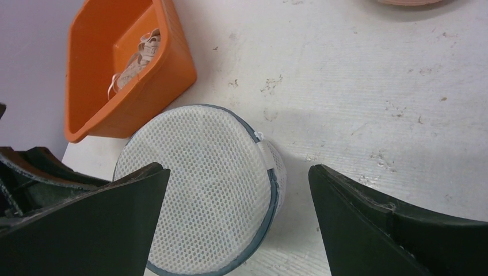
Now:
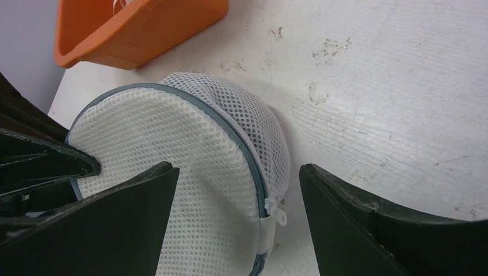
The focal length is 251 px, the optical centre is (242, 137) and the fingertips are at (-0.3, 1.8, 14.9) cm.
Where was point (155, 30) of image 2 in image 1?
[145, 100]
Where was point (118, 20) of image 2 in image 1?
[118, 98]
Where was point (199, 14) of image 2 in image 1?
[177, 82]
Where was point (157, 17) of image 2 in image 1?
[147, 90]
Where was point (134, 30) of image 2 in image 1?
[131, 101]
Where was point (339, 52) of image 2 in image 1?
[277, 84]
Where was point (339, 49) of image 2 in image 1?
[276, 83]
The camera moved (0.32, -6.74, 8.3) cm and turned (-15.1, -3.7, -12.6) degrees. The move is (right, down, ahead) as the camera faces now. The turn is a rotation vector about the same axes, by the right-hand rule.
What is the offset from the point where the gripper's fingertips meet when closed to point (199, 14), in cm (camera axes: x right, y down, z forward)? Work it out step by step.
Same point in image 1: (177, 82)
Lens distortion: small, but the point shifts too little to triangulate reliably
Estimated depth ≈ 30.3 cm
Right of the camera ≈ -5.2 cm
Down from the camera ≈ -15.1 cm
Offset = (right, down, depth) − fingertips = (-5.2, -15.1, 30.3) − (-0.3, 1.8, 14.9) = (-4.9, -16.9, 15.4) cm
Would closing now pinch that exact spot? no
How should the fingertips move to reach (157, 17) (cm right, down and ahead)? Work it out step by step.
Same point in image 1: (147, 90)
Lens distortion: small
Without the rotation = (147, 90) rotated by (15.1, 3.7, 12.6) degrees = (178, -2)
Disparity in x = 178 − 157 = 21 px
Pixels from centre = 178 − 242 = -64 px
Depth = (focal length × move right − pixels from centre × move ahead) ÷ disparity = (251 × 0.32 − (-64) × 8.3) ÷ 21 = (80.32 − (-531.2)) ÷ 21 = 611.52 ÷ 21 = 29.1 cm
Right of the camera ≈ -9.9 cm
Down from the camera ≈ -14.1 cm
Offset = (right, down, depth) − fingertips = (-9.9, -14.1, 29.1) − (-0.3, 1.8, 14.9) = (-9.6, -15.9, 14.2) cm
Would closing now pinch that exact spot? no
